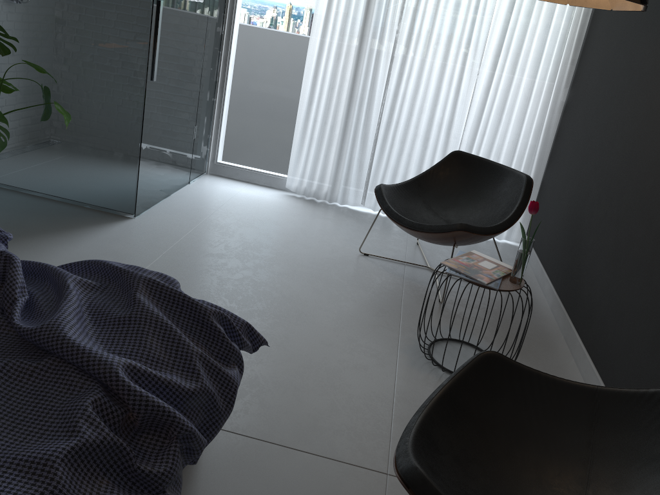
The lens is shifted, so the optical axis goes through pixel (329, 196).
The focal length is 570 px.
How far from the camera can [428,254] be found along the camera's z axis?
3737mm

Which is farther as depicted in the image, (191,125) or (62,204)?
(191,125)

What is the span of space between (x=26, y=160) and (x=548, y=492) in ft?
10.7

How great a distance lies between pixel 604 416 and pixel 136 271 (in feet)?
4.44

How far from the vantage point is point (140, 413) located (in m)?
1.10

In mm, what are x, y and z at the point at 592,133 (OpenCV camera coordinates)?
(1495, -362, 3241)

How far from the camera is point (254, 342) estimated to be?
162cm

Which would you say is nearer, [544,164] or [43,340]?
[43,340]

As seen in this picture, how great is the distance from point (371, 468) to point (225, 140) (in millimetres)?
3167

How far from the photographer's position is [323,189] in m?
4.38

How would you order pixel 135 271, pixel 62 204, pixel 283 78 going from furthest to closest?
pixel 283 78 → pixel 62 204 → pixel 135 271

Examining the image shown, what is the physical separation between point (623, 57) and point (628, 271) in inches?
49.5

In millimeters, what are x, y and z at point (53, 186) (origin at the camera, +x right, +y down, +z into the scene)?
(-1686, -62, 3468)

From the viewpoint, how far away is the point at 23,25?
3.22m

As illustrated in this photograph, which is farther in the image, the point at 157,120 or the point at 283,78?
the point at 283,78

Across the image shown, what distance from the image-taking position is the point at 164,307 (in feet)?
4.59

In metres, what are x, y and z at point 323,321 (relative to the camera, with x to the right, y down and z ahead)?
(-0.03, 0.59, 2.67)

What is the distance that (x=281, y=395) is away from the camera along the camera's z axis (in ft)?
6.89

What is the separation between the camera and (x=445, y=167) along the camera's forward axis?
3.68m

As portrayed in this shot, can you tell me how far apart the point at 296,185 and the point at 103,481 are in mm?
3472

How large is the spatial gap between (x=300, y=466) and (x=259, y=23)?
330 cm

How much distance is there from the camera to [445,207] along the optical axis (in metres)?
3.58

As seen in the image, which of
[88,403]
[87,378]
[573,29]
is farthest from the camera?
[573,29]
